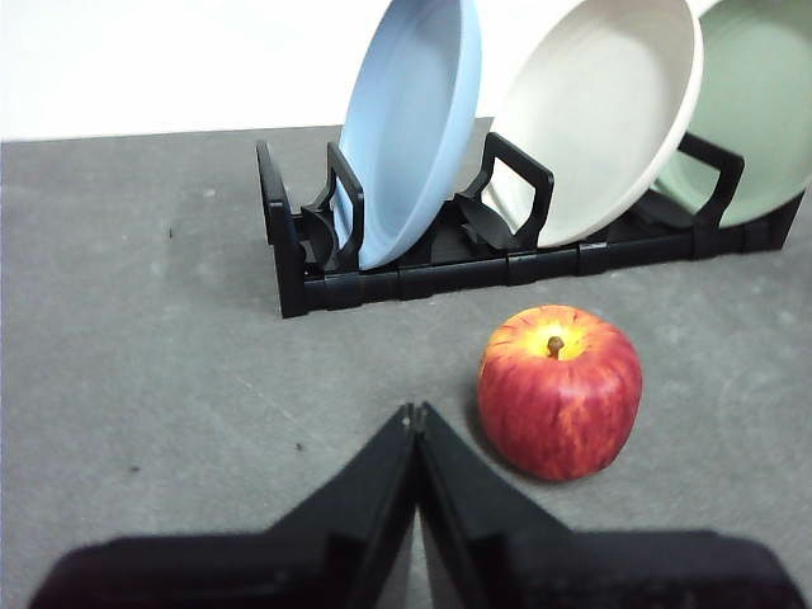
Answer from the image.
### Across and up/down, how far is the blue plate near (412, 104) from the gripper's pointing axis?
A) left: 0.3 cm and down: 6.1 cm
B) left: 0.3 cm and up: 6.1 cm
B

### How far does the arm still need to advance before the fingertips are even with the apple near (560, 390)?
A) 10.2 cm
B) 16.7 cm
A

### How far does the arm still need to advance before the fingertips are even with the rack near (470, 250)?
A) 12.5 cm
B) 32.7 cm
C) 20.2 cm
B

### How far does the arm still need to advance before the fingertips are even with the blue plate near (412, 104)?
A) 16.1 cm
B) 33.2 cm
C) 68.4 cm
B

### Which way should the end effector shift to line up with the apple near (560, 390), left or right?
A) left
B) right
B

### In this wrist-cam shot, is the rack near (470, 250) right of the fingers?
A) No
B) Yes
B

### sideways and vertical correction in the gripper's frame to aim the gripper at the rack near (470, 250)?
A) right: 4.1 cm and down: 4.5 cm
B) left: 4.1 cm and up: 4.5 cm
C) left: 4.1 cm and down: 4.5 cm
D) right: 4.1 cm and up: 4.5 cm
A

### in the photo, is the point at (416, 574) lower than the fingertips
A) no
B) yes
B

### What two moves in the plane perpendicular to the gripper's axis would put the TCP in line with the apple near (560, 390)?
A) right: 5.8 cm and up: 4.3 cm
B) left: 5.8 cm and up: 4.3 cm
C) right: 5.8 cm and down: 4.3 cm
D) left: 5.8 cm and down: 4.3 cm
C

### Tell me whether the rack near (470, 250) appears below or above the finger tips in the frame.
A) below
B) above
B

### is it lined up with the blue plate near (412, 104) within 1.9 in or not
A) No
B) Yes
A

